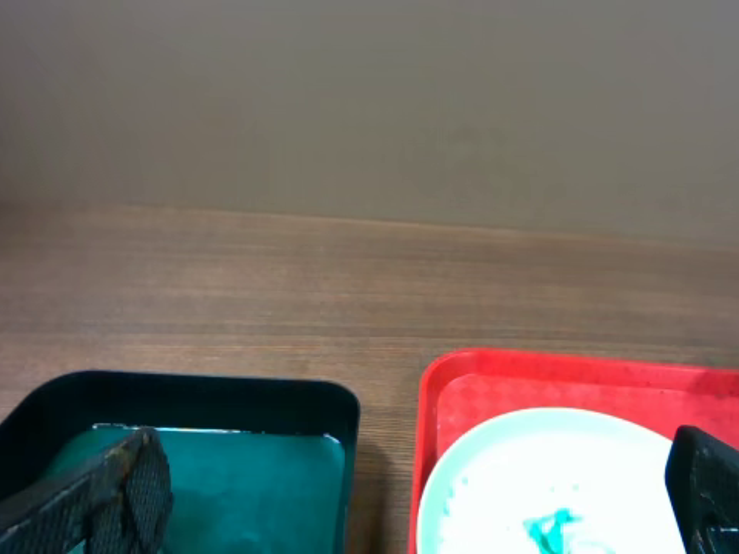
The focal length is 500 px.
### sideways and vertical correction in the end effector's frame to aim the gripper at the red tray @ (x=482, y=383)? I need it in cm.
Right: 4.6 centimeters, down: 15.9 centimeters.

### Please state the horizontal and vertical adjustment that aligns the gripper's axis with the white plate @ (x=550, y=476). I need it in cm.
Right: 7.8 centimeters, down: 16.5 centimeters.

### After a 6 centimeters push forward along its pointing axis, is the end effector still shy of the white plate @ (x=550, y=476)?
Yep.

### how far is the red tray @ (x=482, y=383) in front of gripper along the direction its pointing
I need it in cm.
22.6 centimeters.

